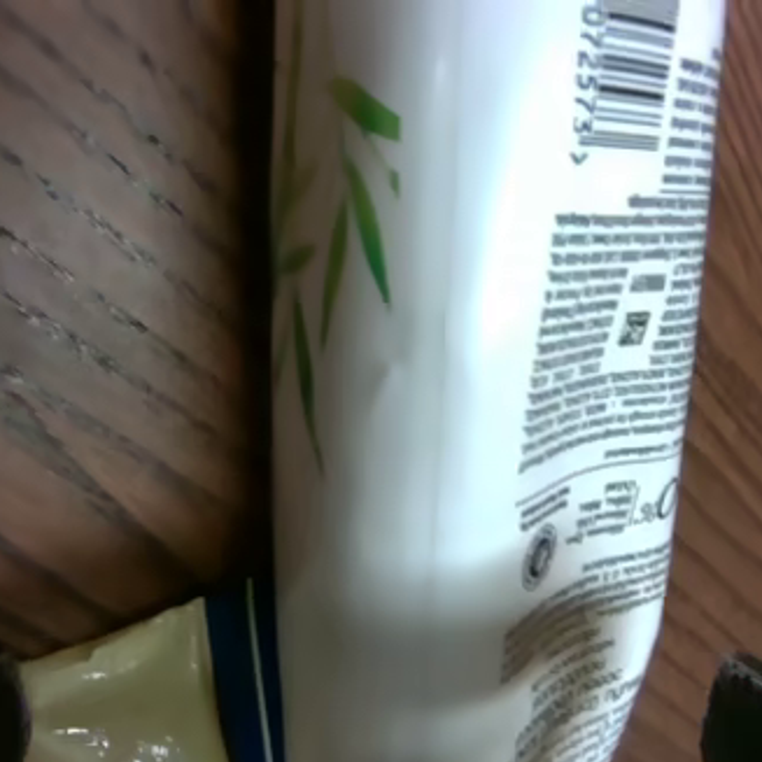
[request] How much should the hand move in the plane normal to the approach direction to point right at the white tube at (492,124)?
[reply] 1.2 cm to the right; 6.7 cm up
